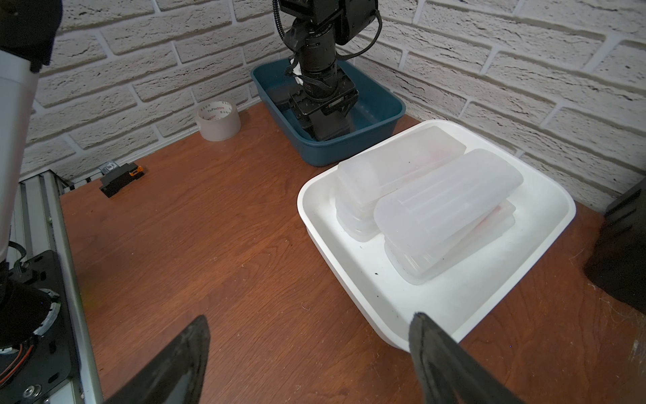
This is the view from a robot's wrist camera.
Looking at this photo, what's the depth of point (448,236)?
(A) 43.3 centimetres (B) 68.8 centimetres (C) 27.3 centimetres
C

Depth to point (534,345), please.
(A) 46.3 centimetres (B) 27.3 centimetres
B

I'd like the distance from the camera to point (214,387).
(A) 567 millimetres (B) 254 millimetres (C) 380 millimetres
B

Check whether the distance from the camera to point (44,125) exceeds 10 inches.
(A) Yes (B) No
A

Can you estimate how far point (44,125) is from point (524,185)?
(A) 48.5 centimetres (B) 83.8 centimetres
B

